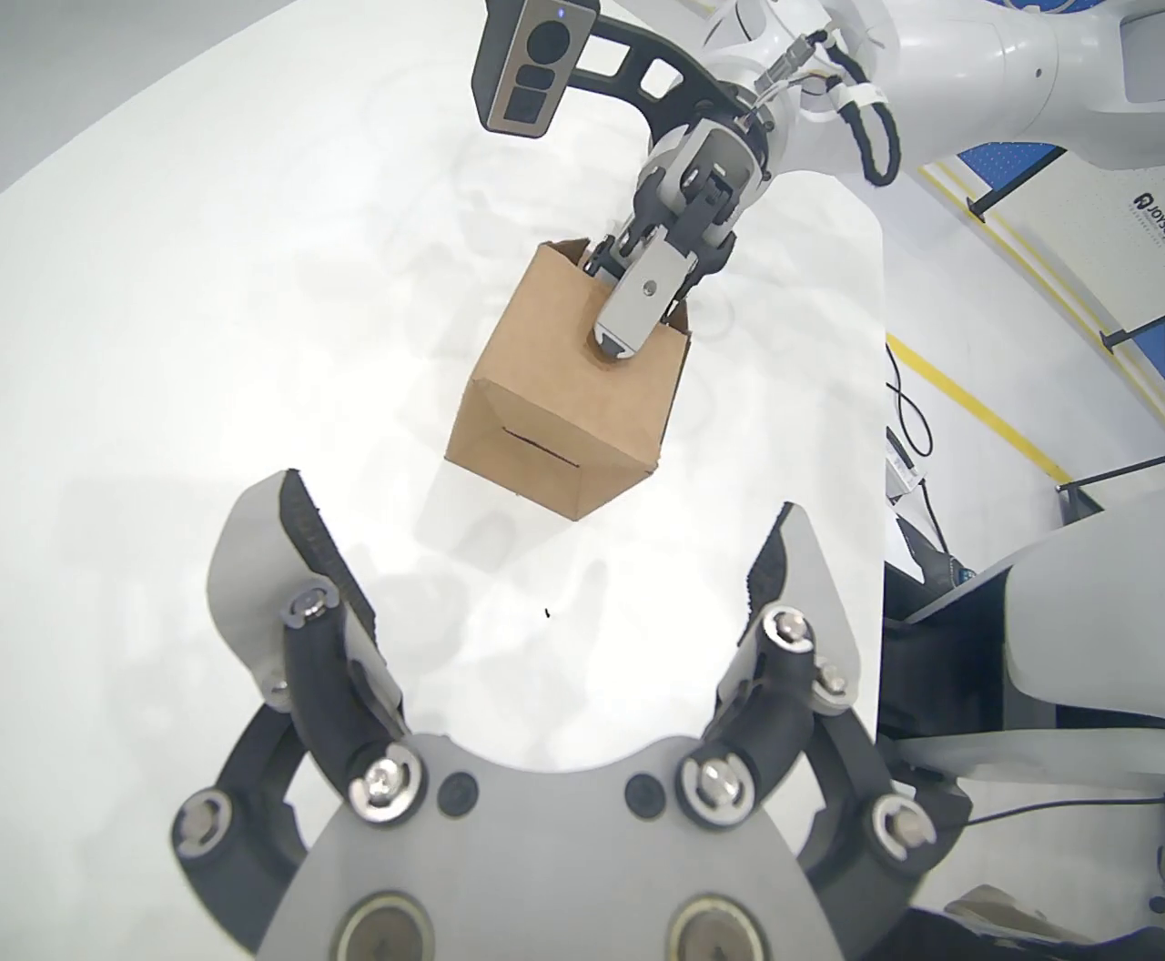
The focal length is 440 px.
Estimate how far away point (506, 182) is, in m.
0.307
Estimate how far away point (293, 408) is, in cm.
20.8
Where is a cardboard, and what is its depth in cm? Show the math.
Location: (564, 425)
Edges: (491, 337), (666, 422)
Span in pixels = sqrt((666 - 491)^2 + (422 - 337)^2) = 195 px
True span: about 8.2 cm
Depth = focal length * true span / span in pixels = 440 * 8.2 / 195 = 18.5 cm
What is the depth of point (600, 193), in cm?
34.1
